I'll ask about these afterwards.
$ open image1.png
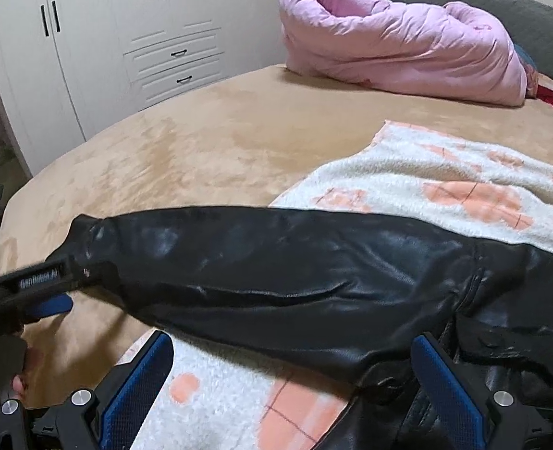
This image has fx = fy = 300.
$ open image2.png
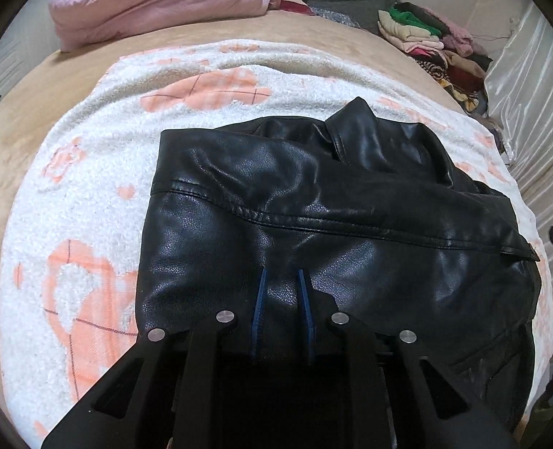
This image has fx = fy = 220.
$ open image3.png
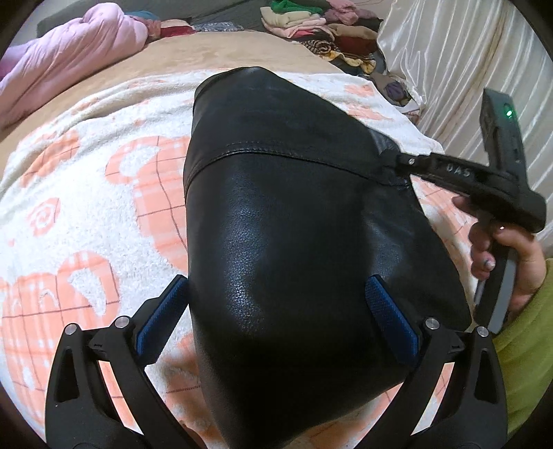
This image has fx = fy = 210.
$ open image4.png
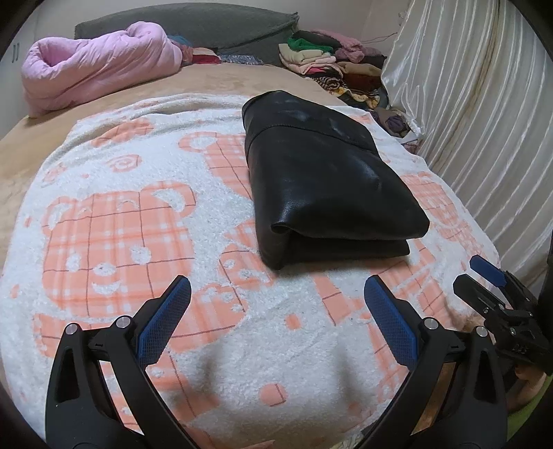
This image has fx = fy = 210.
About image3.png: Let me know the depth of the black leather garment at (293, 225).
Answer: 10.4 cm.
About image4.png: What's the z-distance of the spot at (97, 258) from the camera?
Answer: 16.5 cm.
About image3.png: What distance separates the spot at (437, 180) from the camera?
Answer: 15.1 cm.
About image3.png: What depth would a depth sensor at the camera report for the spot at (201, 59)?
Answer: 51.4 cm.
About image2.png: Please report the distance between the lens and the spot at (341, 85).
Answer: 28.4 cm.
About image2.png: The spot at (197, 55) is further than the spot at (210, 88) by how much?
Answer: 4.8 cm.
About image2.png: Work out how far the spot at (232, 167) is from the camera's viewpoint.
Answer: 12.9 cm.
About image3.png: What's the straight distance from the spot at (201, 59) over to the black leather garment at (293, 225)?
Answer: 71.3 cm.
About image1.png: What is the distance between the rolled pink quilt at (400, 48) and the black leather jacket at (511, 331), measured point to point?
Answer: 75.7 cm.
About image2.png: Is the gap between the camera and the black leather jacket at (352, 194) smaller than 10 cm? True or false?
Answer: False.
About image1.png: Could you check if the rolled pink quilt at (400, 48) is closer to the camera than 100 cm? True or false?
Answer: True.
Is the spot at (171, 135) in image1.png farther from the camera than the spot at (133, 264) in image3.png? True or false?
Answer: True.
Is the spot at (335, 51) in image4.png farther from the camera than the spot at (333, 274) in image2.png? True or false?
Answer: True.
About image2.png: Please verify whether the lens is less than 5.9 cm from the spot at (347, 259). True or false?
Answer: False.
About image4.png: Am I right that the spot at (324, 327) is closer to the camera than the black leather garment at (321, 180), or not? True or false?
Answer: True.
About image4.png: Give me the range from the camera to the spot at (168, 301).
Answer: 8.4 cm.
